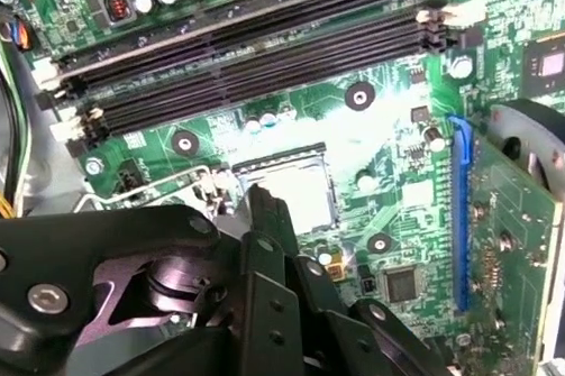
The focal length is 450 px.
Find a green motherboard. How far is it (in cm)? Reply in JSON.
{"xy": [354, 145], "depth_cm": 19.1}
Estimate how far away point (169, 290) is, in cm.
11.3
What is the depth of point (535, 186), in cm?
13.4
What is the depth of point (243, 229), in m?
0.131
